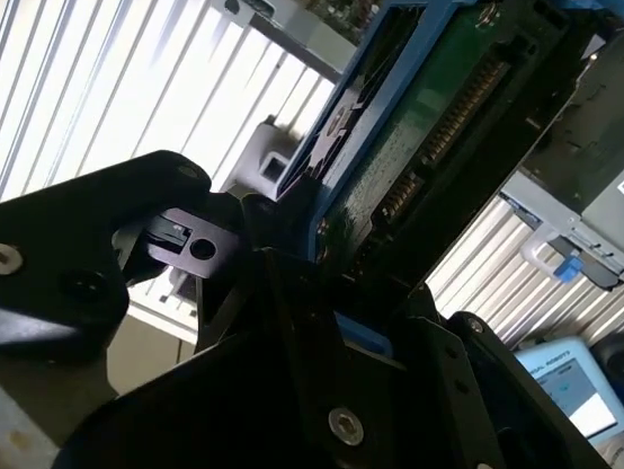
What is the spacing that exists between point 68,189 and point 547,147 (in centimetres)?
39.1

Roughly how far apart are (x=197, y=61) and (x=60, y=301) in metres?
0.401

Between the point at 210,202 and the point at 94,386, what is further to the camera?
the point at 210,202

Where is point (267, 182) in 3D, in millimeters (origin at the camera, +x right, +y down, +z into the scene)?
(-46, -54, 463)

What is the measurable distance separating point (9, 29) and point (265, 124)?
247mm

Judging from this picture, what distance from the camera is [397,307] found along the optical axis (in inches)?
4.46

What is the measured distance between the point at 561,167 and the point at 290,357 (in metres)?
0.352

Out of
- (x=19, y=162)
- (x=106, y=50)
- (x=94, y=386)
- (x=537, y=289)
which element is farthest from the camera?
(x=537, y=289)

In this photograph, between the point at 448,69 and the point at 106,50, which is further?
the point at 106,50

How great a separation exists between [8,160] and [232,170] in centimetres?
23.4

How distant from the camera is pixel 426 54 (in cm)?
11.7

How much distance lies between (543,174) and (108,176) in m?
0.360

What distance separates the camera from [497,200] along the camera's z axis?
0.484 m

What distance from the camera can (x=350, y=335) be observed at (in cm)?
10.8

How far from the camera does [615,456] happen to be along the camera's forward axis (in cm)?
84.1

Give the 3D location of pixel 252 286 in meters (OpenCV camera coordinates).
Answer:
(-0.013, 0.011, 0.097)

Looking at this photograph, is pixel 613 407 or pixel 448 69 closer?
pixel 448 69

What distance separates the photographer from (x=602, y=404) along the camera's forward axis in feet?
1.899

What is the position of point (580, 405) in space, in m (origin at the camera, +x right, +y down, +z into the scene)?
(0.354, 0.225, 0.581)

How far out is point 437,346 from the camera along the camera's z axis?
0.096 m

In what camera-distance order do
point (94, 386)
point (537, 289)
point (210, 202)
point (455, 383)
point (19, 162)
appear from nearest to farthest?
point (94, 386) < point (455, 383) < point (210, 202) < point (19, 162) < point (537, 289)

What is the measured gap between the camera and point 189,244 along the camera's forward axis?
109mm

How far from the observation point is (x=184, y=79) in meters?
0.428
